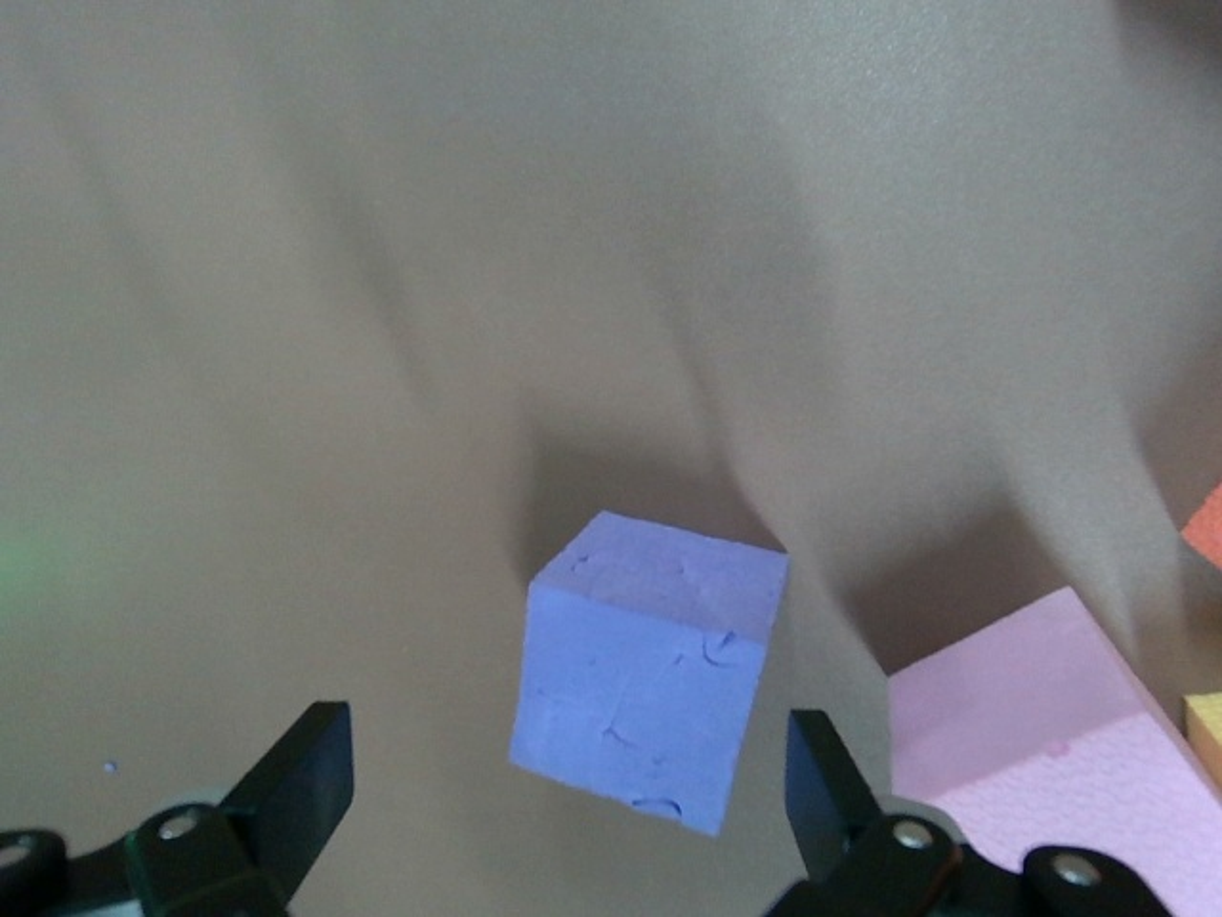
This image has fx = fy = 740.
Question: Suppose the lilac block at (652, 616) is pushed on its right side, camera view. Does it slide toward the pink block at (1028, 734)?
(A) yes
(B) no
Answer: B

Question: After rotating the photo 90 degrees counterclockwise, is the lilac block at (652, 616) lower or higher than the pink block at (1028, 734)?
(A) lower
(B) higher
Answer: A

